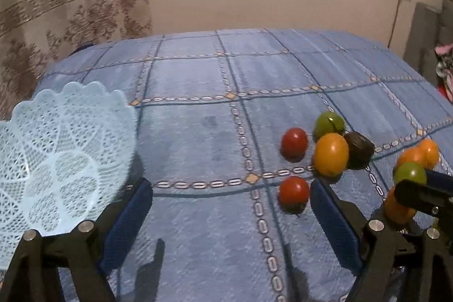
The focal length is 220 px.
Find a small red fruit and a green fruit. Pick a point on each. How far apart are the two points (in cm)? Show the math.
Small red fruit: at (295, 140), depth ≈ 20.7 cm
Green fruit: at (329, 122), depth ≈ 21.7 cm
Gap across the image ≈ 4.5 cm
Depth gap = 21.7 - 20.7 = 1.0 cm
Distance = sqrt(gap across the image^2 + depth gap^2) = sqrt(4.5^2 + 1.0^2) = 4.6 cm
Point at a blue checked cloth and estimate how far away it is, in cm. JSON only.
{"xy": [218, 269], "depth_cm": 13.6}
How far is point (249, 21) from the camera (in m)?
1.10
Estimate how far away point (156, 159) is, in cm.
21.2
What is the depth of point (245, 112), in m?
0.27
